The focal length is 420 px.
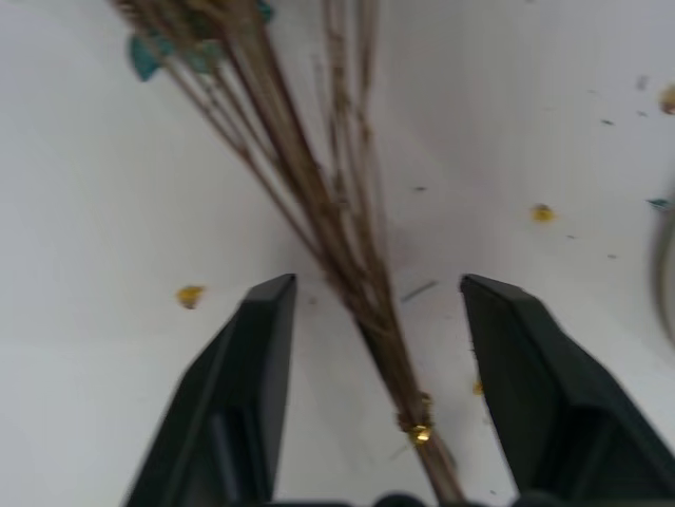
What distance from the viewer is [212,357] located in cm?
7.4

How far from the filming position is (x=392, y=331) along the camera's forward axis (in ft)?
0.36

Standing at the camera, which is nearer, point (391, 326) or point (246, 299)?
point (246, 299)

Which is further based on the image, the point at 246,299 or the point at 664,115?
the point at 664,115

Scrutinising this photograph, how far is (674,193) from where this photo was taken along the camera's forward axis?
13.3cm

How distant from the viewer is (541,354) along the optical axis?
7.0 cm

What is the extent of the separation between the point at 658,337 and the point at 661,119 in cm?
7.1

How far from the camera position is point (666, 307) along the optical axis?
0.428ft

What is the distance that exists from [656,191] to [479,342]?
8.8cm

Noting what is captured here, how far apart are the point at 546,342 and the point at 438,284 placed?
0.05m

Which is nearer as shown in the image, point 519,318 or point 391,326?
point 519,318

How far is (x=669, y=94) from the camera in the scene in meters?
0.13

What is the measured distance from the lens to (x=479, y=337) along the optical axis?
9.7 cm

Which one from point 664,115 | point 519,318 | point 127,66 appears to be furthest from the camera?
point 664,115

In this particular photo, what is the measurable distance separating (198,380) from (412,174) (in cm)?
7.9

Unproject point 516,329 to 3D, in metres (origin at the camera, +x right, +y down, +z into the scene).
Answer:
(0.033, 0.014, 0.076)

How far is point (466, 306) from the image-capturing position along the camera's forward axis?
10.6 cm

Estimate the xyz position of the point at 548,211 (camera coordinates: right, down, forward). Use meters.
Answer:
(0.066, -0.014, 0.129)

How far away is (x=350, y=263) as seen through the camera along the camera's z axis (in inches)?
4.25

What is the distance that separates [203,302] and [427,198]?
0.07 m

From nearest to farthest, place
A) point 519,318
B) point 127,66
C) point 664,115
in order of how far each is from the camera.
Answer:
point 519,318 < point 127,66 < point 664,115

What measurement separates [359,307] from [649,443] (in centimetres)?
6.3

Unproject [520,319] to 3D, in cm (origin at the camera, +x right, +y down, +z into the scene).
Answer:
(3.4, 1.2, 7.7)
